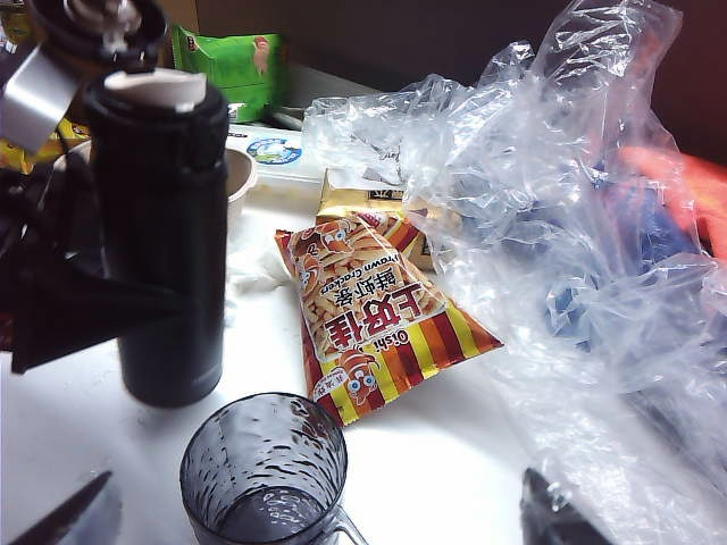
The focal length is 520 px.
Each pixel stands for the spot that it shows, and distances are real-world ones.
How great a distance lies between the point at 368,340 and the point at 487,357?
0.112m

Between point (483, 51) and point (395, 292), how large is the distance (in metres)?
0.389

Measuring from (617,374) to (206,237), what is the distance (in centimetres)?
26.0

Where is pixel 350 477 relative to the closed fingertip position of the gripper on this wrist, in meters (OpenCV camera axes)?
(-0.004, 0.099, 0.247)

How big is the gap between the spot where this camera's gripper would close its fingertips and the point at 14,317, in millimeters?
210

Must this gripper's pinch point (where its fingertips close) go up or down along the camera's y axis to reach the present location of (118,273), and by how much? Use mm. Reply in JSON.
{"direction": "up", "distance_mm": 36}

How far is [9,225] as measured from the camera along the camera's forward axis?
0.795 ft

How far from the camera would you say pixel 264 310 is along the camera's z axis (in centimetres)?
45.3

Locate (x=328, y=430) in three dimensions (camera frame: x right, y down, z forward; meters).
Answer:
(-0.021, 0.083, 0.267)

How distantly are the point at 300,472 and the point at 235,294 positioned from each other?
0.629ft

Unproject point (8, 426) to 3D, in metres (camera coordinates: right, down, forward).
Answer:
(-0.245, 0.105, 0.350)

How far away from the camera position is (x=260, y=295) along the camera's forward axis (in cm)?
46.7

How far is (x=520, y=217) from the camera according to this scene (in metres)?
0.357

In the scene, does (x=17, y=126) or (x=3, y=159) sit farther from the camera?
(x=3, y=159)

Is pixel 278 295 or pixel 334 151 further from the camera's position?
pixel 334 151

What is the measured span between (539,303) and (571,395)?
103 mm

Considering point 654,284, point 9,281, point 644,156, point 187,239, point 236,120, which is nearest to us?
point 9,281

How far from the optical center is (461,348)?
0.373 m

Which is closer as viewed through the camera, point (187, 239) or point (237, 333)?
point (187, 239)

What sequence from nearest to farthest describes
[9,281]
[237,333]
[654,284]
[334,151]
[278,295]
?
[9,281] → [654,284] → [237,333] → [278,295] → [334,151]

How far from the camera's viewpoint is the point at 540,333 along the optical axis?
1.109 feet

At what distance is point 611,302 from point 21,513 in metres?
0.374

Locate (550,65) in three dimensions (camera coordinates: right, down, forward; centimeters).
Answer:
(12.8, -14.7, 37.0)

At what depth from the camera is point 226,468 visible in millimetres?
285

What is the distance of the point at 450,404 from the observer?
1.289ft

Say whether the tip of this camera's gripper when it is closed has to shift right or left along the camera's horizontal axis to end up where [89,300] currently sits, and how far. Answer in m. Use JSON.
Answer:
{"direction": "left", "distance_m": 0.127}

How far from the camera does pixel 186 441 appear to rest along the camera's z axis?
0.353 meters
